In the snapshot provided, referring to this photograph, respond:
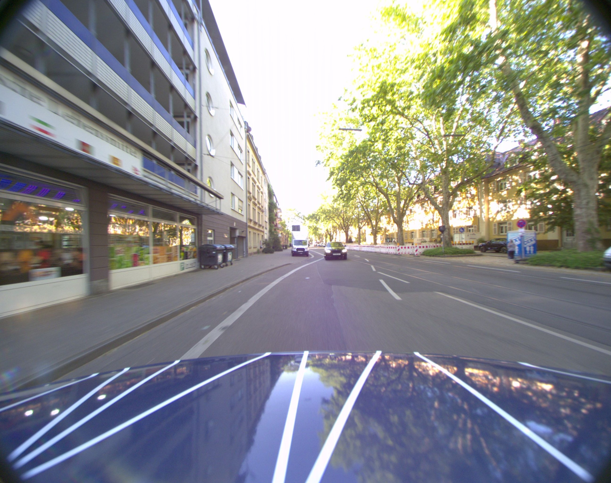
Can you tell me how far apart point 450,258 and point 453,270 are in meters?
10.3

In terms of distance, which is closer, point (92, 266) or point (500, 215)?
point (92, 266)

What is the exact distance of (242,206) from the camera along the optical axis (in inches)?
899

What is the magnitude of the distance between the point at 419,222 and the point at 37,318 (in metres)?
52.6

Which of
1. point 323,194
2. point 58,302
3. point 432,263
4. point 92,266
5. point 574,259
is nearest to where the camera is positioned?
point 58,302

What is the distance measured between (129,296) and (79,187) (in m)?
3.25

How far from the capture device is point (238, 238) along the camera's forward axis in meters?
21.8

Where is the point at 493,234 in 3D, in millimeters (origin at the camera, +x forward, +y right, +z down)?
(29954, 26098, -1368)

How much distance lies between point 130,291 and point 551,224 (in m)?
30.1

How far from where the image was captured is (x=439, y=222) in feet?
133

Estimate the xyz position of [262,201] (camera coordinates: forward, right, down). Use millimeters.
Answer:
(35804, -7472, -7018)

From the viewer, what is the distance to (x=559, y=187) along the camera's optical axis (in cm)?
2223

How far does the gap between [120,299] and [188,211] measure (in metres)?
5.38

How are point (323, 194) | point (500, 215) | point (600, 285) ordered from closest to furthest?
point (600, 285) → point (500, 215) → point (323, 194)

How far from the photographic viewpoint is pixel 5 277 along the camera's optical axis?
165 inches

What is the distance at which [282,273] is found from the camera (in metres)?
12.1

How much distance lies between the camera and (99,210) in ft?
19.9

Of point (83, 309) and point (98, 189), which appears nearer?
point (83, 309)

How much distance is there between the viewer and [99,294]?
6.04 metres

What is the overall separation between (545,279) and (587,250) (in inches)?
225

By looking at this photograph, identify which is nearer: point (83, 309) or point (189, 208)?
point (83, 309)

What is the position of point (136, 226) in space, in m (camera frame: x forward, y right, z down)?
(12.03, -9.56, -0.94)

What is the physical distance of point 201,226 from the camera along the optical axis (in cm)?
1238
